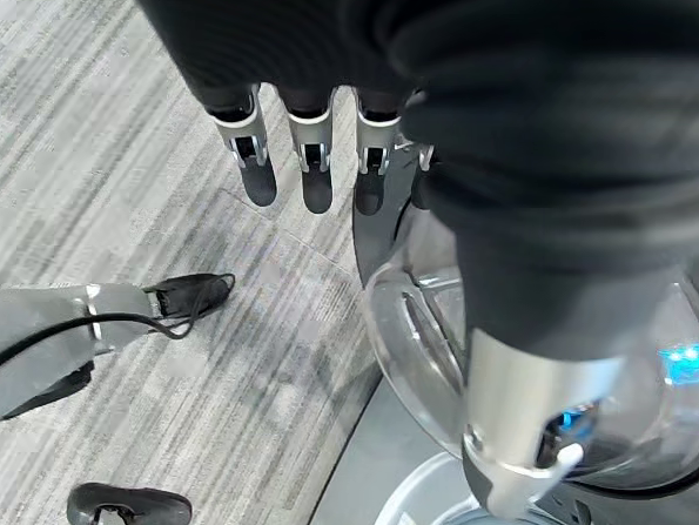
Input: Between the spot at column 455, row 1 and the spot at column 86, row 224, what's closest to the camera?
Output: the spot at column 455, row 1
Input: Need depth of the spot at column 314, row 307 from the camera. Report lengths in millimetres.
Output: 668 mm
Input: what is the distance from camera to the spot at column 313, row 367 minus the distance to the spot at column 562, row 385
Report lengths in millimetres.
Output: 591 mm
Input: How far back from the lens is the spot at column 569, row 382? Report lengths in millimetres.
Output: 72 mm
